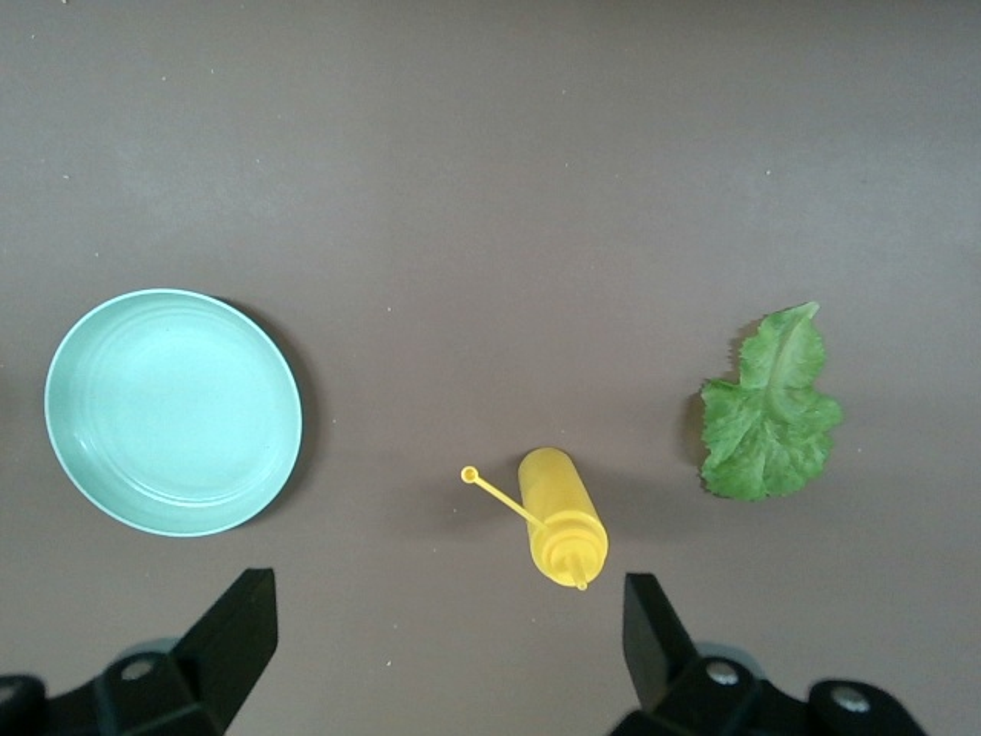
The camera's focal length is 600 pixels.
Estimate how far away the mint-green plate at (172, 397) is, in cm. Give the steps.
Actual span ≈ 19.8 cm
Edges: (46, 413), (301, 413)
Span in the image = 301 - 46 = 255 px
Distance = focal length × actual span / span in the image = 600 × 19.8 / 255 = 46.6 cm
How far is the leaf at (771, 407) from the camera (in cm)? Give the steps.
Actual span ≈ 15.0 cm
Edges: (771, 315), (771, 494)
Span in the image = 494 - 315 = 179 px
Distance = focal length × actual span / span in the image = 600 × 15.0 / 179 = 50.3 cm
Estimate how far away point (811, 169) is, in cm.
46.0
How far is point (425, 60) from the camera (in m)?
0.44
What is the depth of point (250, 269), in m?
0.47
